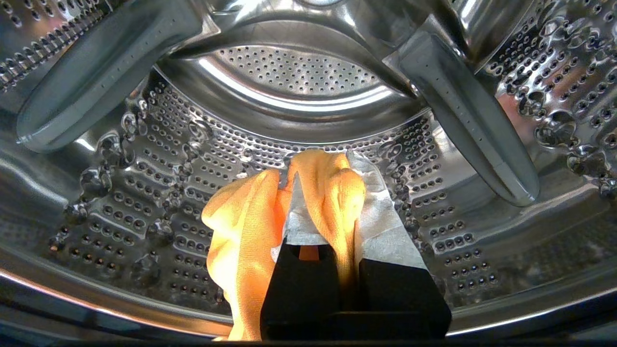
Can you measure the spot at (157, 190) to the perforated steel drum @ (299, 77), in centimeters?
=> 29.8 cm
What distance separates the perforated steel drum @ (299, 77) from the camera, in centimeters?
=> 54.2 cm
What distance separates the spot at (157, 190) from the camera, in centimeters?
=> 38.8 cm
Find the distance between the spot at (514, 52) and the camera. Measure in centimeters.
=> 40.8 cm
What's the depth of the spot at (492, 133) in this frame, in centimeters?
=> 37.1 cm
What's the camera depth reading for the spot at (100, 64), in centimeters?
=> 34.2 cm
